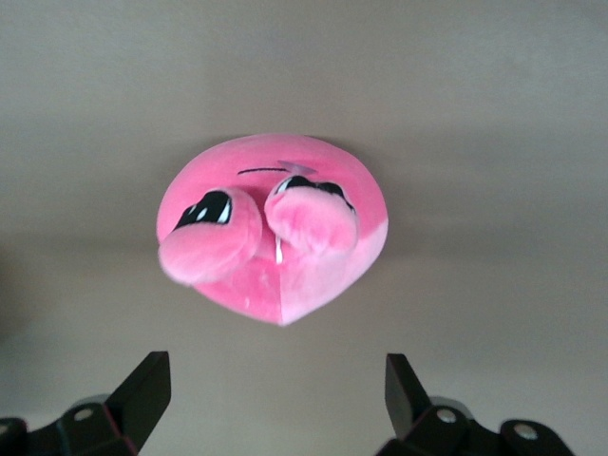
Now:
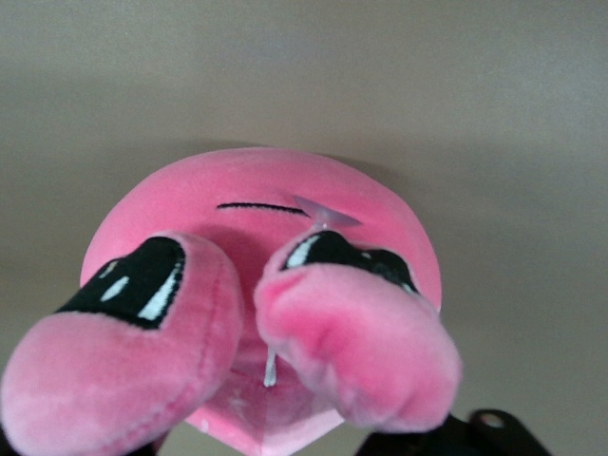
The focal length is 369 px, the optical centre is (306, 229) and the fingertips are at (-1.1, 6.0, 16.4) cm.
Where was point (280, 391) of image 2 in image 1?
[286, 266]
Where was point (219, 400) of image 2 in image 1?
[254, 282]
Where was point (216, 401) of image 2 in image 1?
[252, 283]
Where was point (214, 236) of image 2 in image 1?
[240, 188]
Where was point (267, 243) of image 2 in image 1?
[268, 189]
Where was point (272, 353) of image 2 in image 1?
[278, 241]
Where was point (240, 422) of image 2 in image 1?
[267, 291]
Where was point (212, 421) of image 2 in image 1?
[251, 297]
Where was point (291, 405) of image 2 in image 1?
[293, 274]
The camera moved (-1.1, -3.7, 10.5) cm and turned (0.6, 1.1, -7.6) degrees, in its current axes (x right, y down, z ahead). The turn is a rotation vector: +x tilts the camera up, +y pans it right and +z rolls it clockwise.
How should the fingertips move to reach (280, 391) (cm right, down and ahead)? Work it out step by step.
Match in image 1: (286, 266)
Lens distortion: small
Without the rotation = (286, 266) rotated by (-0.6, -1.1, 7.6) degrees = (274, 266)
Disparity in y = 266 - 391 = -125 px
Pixels from centre = 266 - 229 = 37 px
Depth = (focal length * move down - pixels from centre * move ahead) / disparity = (369 * (-3.7) - 37 * 10.5) / (-125) = (-1365.3 - 388.5) / (-125) = -1753.8 / (-125) = 14.0 cm
Right of the camera = (x - centre x) * depth / focal length = (280 - 306) * 14.0 / 369 = -1.0 cm
Down from the camera = (y - centre y) * depth / focal length = (391 - 229) * 14.0 / 369 = 6.1 cm
From the fingertips = (right, down, depth) - fingertips = (-1.0, 6.1, 14.0) - (-1.1, 6.0, 16.4) = (0.1, 0.1, -2.4) cm
Would the fingertips close on that exact spot? yes
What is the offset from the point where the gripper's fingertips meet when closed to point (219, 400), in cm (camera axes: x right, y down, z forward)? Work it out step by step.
Match in image 1: (254, 282)
Lens distortion: small
Without the rotation = (254, 282) rotated by (-0.6, -1.1, 7.6) degrees = (240, 278)
Disparity in y = 278 - 400 = -122 px
Pixels from centre = 278 - 229 = 49 px
Depth = (focal length * move down - pixels from centre * move ahead) / disparity = (369 * (-3.7) - 49 * 10.5) / (-122) = (-1365.3 - 514.5) / (-122) = -1879.8 / (-122) = 15.4 cm
Right of the camera = (x - centre x) * depth / focal length = (219 - 306) * 15.4 / 369 = -3.6 cm
Down from the camera = (y - centre y) * depth / focal length = (400 - 229) * 15.4 / 369 = 7.1 cm
From the fingertips = (right, down, depth) - fingertips = (-3.6, 7.1, 15.4) - (-1.1, 6.0, 16.4) = (-2.5, 1.1, -1.0) cm
Would the fingertips close on that exact spot? maybe
